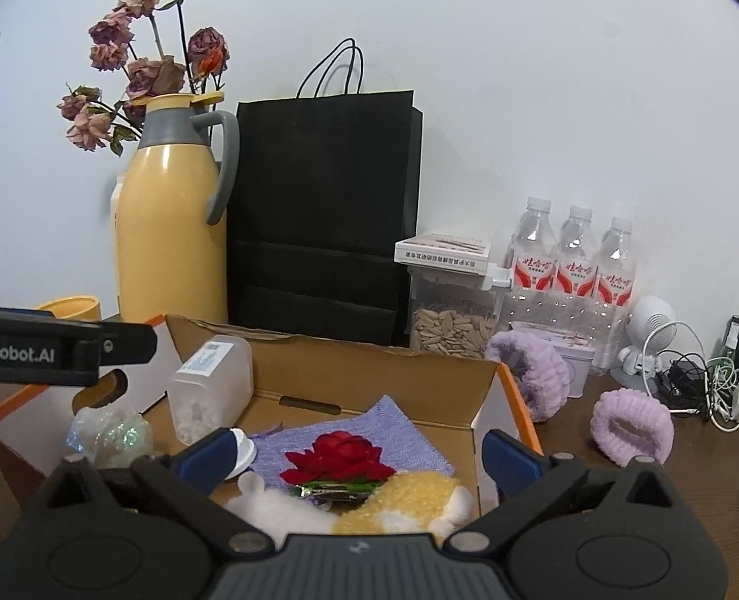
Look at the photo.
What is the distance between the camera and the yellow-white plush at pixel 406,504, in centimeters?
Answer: roughly 15.9 centimeters
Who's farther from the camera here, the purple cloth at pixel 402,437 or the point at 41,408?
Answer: the purple cloth at pixel 402,437
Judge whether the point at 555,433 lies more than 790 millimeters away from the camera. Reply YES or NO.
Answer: NO
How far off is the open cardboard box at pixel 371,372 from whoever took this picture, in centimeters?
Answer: roughly 31.7 centimeters
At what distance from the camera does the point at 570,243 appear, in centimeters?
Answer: roughly 45.5 centimeters
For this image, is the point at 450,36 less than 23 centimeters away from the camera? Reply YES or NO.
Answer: NO
